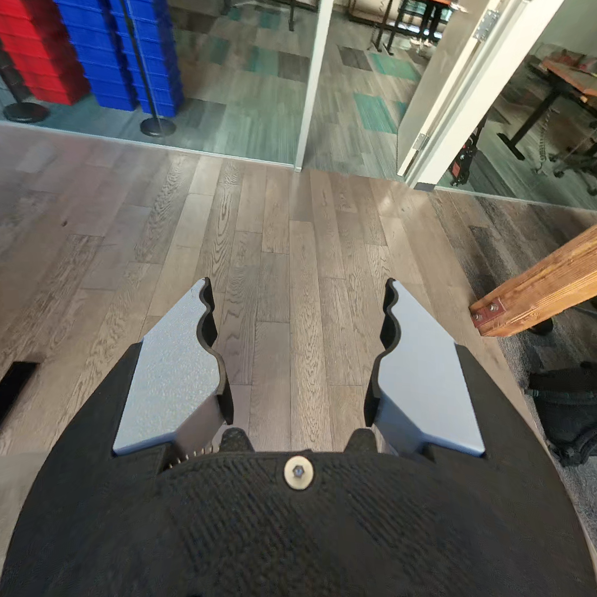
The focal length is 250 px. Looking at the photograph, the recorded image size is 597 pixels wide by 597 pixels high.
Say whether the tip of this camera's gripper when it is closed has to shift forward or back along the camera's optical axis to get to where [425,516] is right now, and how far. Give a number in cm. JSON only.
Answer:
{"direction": "back", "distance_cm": 10.8}

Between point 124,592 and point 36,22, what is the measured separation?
2.892 metres

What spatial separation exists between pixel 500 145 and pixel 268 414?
3.910m

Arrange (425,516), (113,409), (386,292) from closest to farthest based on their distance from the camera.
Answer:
(425,516), (113,409), (386,292)

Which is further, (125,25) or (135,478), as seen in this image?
(125,25)

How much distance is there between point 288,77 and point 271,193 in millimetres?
2236

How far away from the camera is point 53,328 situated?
1.054 meters

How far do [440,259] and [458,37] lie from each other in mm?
1502

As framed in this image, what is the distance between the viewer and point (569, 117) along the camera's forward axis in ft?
13.172

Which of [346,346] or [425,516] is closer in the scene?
[425,516]

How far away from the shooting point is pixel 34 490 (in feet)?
0.165

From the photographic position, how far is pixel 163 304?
3.914 feet

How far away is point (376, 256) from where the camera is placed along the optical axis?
1.605 metres

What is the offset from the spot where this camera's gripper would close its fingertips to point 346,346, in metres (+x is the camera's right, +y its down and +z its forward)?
(0.237, 0.250, 1.085)

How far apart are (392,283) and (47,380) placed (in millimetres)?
1337

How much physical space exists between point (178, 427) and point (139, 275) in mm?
1425

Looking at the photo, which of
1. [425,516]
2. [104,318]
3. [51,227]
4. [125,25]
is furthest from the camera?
[125,25]

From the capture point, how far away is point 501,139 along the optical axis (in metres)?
3.067

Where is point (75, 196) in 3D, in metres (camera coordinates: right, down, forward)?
(-1.296, -0.591, 1.453)

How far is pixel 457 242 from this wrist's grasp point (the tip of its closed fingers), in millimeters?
2071

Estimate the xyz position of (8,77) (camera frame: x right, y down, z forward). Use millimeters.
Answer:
(-2011, -1536, 1739)

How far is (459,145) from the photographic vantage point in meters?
1.829

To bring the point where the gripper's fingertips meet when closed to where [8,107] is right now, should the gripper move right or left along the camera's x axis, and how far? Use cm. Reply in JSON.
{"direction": "left", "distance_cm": 201.1}

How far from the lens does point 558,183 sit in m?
2.670

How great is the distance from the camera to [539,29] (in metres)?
1.325

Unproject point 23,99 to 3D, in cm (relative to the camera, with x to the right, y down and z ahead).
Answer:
(-206.2, -149.5, 188.0)

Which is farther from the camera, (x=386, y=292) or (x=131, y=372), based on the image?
(x=386, y=292)
